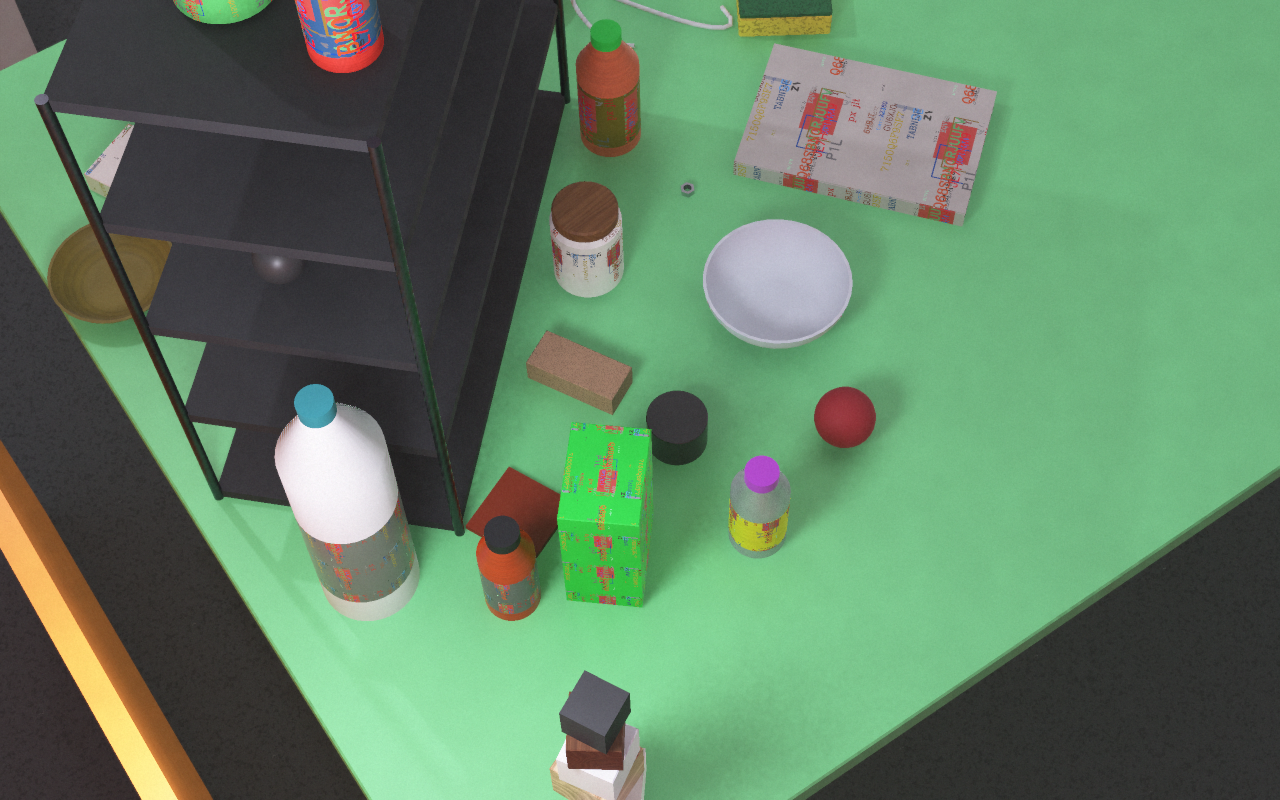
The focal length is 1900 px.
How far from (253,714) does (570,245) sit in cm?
103.0

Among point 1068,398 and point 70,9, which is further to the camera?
point 70,9

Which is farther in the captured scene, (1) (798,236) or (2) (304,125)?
(1) (798,236)

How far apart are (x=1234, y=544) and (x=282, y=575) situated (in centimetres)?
146.0

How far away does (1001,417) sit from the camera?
178.3cm

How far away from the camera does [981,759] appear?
2.47 metres

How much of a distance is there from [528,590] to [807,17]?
2.361 ft

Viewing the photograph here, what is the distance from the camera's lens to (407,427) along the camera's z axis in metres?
1.61

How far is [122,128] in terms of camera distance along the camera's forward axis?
1.98 metres

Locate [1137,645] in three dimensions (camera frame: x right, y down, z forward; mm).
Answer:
(666, 329, 2551)

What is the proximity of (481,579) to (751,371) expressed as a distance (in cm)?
34.7

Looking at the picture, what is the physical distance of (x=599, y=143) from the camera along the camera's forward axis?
1928mm

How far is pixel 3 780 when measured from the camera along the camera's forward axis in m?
2.48

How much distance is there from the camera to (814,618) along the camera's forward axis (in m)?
1.68

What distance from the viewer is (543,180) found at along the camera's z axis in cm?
191.6

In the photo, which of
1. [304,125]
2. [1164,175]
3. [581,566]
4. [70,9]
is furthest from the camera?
[70,9]

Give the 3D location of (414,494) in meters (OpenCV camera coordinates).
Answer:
(-0.206, 0.086, 1.738)
